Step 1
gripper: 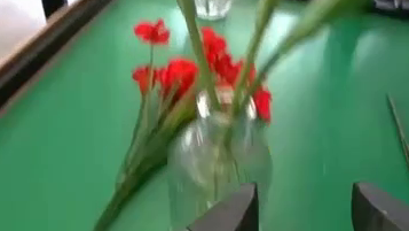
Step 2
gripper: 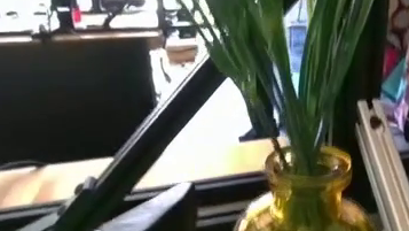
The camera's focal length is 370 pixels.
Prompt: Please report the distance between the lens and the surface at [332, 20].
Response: Estimated at 12.2 cm.

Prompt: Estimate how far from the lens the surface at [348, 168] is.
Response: The surface at [348, 168] sits about 13.2 cm away.

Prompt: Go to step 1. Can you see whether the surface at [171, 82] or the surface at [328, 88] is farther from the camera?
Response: The more distant is the surface at [328, 88].

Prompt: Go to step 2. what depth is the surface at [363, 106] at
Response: It's about 26.5 cm away.

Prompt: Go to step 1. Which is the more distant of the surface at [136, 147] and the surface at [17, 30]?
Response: It's the surface at [17, 30].

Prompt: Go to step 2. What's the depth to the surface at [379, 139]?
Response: 25.7 cm or so.

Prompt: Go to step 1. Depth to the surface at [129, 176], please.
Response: It's about 30.4 cm away.

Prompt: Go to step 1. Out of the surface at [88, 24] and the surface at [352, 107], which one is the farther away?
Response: My answer is the surface at [88, 24].

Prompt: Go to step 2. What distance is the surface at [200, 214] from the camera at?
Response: It's about 30.6 cm away.

